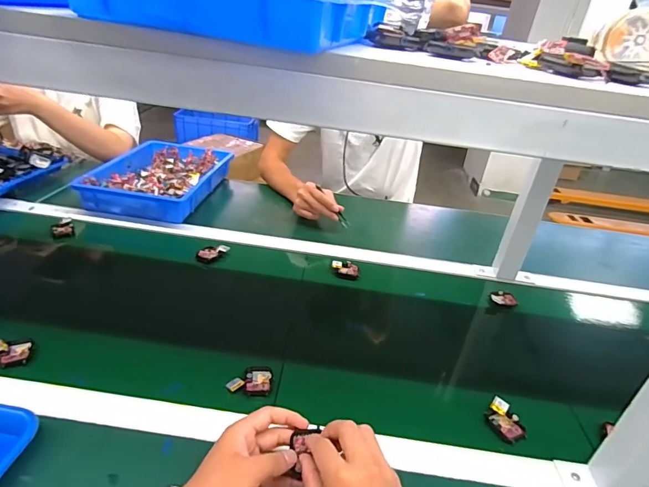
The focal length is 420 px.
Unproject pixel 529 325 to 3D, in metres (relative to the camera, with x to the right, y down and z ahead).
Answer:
(0.416, 0.167, 0.848)

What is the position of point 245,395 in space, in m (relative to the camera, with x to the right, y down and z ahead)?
(-0.101, 0.194, 0.533)

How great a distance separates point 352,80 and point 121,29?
17.2cm

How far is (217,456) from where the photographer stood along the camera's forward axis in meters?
0.384

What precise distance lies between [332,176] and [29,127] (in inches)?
32.68

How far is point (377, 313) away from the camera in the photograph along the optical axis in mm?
1291

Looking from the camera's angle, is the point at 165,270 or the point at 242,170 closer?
the point at 165,270

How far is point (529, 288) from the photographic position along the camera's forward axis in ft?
2.703

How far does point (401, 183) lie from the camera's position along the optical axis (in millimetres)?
1190

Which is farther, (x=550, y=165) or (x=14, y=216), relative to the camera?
(x=14, y=216)

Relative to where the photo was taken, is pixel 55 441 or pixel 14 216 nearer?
pixel 55 441

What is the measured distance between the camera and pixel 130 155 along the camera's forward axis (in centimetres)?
105.0

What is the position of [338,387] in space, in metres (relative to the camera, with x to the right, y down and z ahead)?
(0.019, 0.206, 0.598)

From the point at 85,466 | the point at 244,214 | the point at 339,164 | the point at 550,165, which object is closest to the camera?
the point at 85,466

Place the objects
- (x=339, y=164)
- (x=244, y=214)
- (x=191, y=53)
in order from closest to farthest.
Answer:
(x=191, y=53) → (x=244, y=214) → (x=339, y=164)

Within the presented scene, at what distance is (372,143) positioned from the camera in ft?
3.667

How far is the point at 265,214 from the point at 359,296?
1.469 feet

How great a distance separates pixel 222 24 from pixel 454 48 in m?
0.193

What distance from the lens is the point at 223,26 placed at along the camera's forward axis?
0.282 m

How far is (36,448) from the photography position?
1.418 ft

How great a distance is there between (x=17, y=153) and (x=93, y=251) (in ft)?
1.234

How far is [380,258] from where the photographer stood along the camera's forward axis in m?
0.868

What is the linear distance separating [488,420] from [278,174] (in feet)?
2.494
